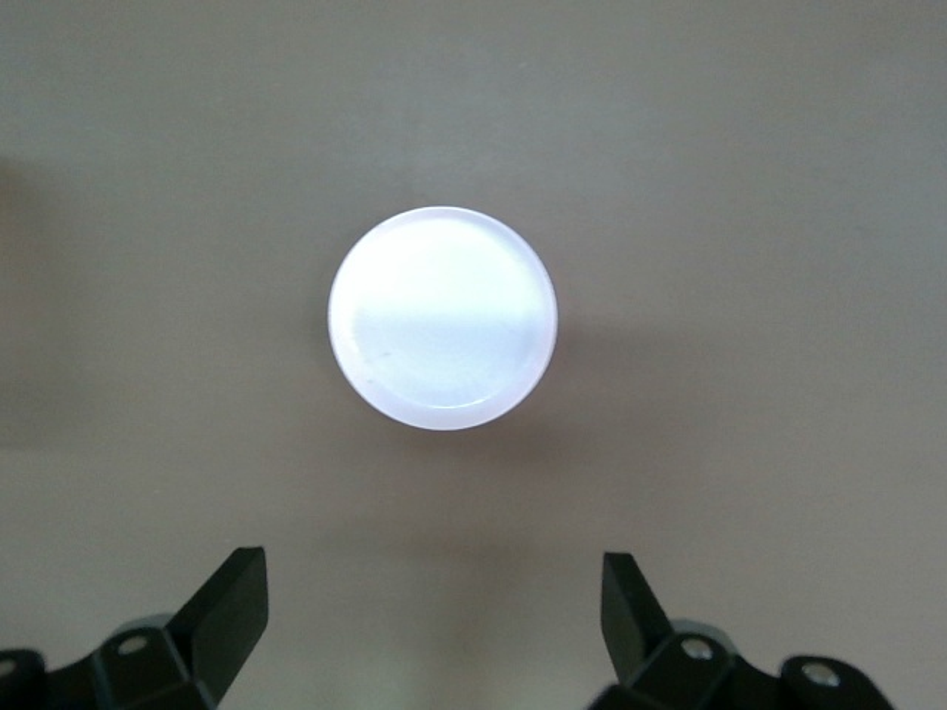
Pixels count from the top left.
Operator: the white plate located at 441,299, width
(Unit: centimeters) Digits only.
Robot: 18.6
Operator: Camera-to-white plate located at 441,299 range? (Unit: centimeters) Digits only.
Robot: 47.8
